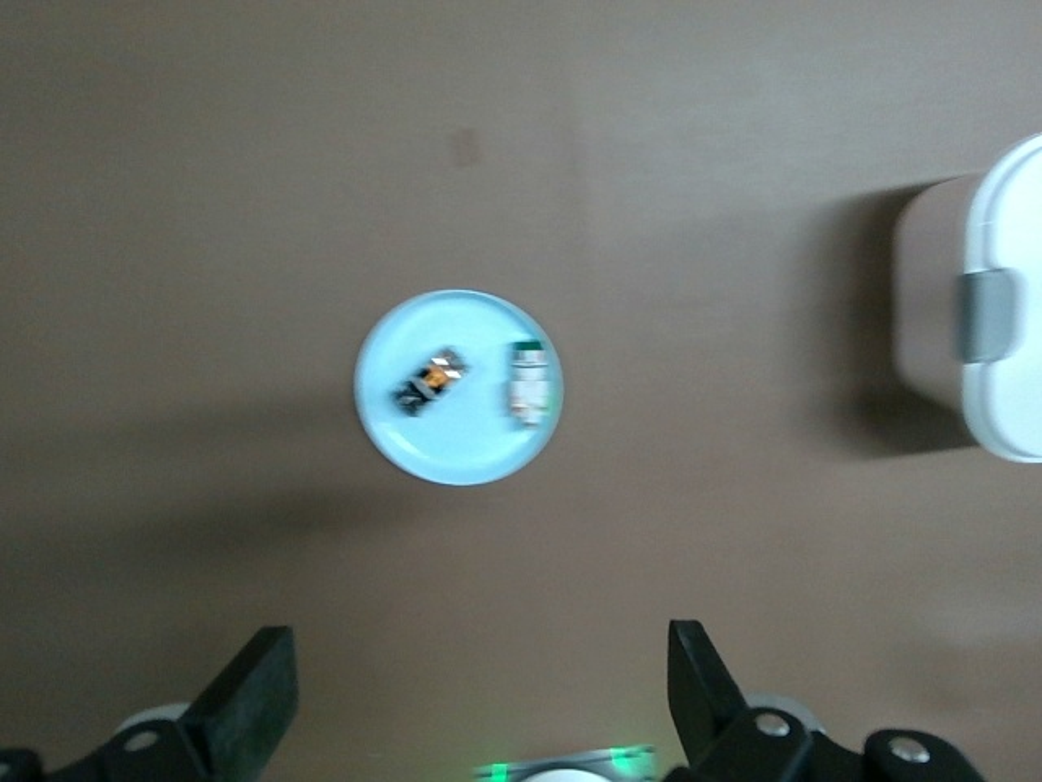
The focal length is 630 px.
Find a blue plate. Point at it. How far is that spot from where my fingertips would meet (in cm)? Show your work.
Where the fingertips would meet: at (486, 636), depth ≈ 16.4 cm
Blue plate: at (464, 440), depth ≈ 61.4 cm
Forward = object depth - fingertip depth = 61.4 - 16.4 = 45.0 cm
Right of the fingertips ≈ -4.9 cm
Down from the fingertips ≈ -2.1 cm
Total distance = √(forward² + right² + down²) = √(45.0² + (-4.9)² + (-2.1)²) = 45.3 cm
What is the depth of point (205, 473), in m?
0.62
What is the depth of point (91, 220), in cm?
56.4
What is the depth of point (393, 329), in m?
0.59
